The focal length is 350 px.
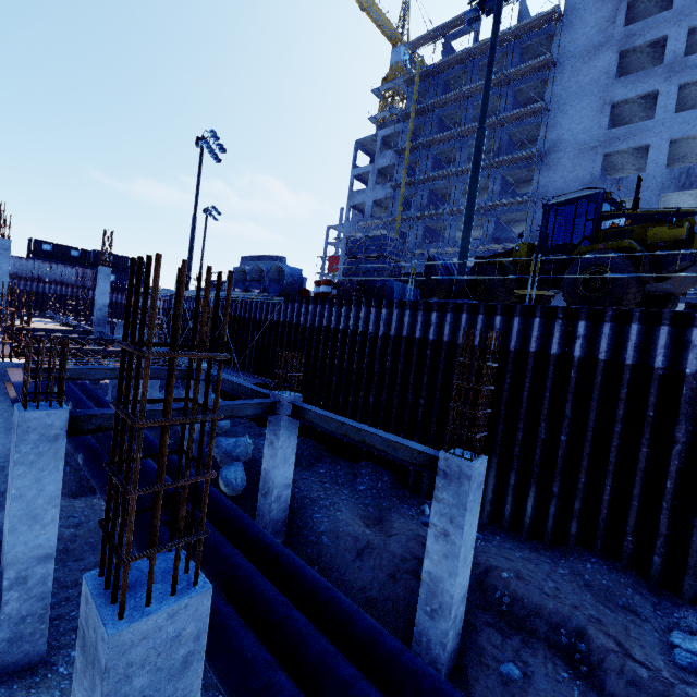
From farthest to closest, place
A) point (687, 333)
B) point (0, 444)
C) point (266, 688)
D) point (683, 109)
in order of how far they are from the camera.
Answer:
point (683, 109), point (0, 444), point (687, 333), point (266, 688)

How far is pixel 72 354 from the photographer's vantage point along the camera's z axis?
13.0m

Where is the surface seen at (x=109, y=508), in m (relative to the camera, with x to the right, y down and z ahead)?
(-1.58, 1.06, 2.31)

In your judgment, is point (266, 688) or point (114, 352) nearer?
point (266, 688)

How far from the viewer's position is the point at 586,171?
95.0ft

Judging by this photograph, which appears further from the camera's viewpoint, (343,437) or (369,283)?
(369,283)

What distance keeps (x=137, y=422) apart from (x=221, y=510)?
7.72 metres

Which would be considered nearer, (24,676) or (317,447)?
(24,676)

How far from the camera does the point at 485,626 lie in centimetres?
673

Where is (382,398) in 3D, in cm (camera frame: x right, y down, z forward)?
(122, 176, 1234)

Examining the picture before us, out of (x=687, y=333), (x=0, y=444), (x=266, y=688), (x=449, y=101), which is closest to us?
(x=266, y=688)

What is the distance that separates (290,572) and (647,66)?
4492 centimetres

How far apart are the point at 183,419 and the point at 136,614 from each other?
118cm

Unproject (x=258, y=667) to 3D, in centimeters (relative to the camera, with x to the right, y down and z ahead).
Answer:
(-122, 432, 473)

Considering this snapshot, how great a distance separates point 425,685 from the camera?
4.79 m

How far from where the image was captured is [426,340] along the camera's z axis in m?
11.5

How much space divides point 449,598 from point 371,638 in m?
1.40

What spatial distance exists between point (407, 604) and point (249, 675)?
3872 mm

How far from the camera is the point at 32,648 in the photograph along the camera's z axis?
5762mm

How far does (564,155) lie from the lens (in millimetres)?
30109

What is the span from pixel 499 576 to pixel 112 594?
7841mm

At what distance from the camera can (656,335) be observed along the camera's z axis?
25.0 ft

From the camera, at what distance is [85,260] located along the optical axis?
47.2m
